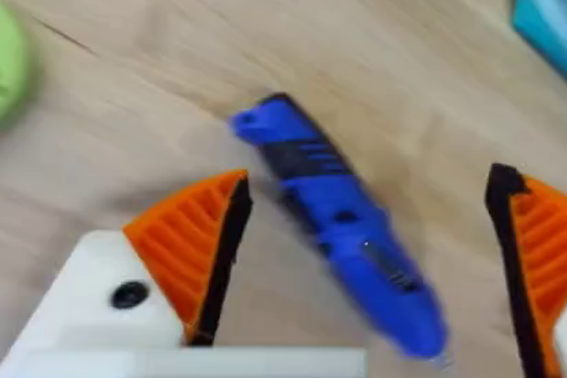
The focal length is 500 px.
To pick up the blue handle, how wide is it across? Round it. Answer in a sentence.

It measures about 4 cm.

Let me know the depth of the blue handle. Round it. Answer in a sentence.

The depth is 32 cm.

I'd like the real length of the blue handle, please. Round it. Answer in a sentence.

I make the blue handle about 20 cm.

